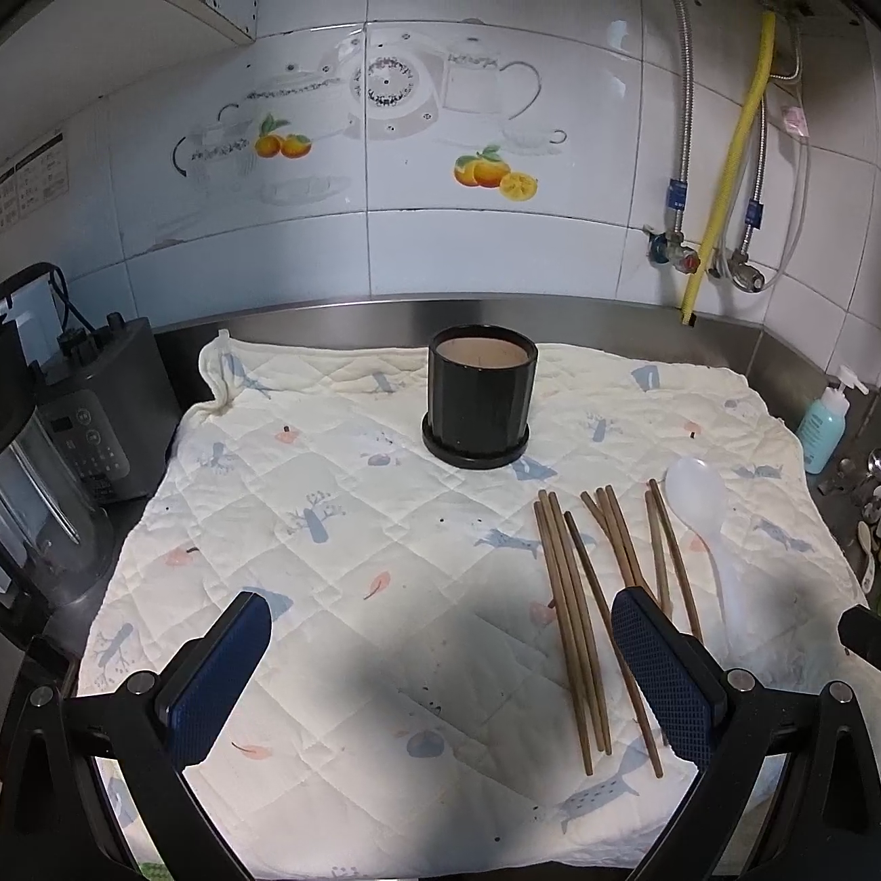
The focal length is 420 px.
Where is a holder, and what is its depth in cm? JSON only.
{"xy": [480, 407], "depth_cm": 37.0}
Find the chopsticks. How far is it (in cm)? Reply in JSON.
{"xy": [582, 610], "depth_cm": 29.0}
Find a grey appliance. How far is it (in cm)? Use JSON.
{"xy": [101, 414], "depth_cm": 29.7}
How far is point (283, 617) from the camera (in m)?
0.284
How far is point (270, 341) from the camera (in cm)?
47.3
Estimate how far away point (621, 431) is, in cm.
46.3
